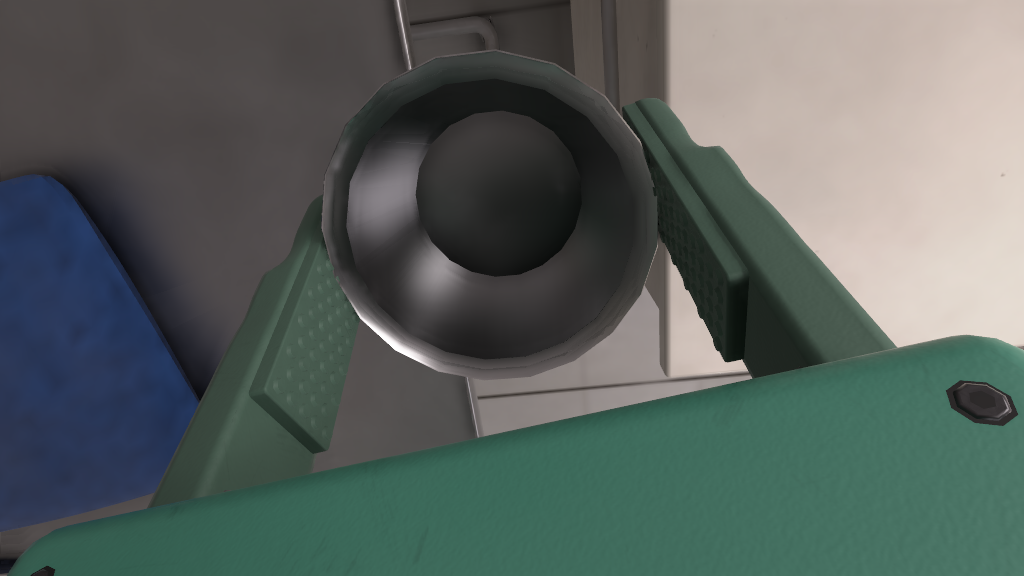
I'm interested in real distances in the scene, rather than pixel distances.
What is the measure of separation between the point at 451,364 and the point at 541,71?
0.07m

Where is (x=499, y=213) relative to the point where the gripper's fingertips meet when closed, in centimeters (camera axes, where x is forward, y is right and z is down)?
(1.4, 0.3, 0.9)

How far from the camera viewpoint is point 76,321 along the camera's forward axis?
0.26 metres

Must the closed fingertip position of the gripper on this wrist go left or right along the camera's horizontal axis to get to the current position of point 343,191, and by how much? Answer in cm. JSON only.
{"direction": "left", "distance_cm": 3.2}

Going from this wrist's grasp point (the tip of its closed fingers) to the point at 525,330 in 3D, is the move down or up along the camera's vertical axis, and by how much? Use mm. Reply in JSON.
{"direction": "down", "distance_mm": 45}

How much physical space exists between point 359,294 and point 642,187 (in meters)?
0.07

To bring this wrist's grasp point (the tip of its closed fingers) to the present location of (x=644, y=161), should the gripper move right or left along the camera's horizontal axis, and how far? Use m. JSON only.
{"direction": "right", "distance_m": 0.036}

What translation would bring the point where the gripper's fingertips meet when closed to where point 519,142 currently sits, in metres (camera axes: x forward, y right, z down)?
(0.005, 0.009, -0.011)

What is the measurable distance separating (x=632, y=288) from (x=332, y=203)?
0.245ft

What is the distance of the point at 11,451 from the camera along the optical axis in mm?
285

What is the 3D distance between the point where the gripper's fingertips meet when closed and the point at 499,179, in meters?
0.01

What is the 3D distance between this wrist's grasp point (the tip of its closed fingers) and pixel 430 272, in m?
0.03

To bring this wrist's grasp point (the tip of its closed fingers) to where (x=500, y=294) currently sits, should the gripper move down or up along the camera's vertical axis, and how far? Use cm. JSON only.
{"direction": "down", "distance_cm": 3.5}

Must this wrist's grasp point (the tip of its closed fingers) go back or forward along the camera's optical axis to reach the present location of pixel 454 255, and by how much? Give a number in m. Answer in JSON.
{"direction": "forward", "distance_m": 0.020}

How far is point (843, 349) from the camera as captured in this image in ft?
0.20

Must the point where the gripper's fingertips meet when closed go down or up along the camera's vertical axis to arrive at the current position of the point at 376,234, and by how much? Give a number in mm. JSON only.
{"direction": "down", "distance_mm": 19}

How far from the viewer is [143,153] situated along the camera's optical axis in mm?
252

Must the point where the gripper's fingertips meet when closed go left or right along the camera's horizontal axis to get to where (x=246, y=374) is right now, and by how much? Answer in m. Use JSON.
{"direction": "left", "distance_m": 0.041}

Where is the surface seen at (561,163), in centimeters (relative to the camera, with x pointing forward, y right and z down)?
(15.0, 1.5, -3.8)

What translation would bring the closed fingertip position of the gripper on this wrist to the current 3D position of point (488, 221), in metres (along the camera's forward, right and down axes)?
(0.015, -0.001, 0.011)
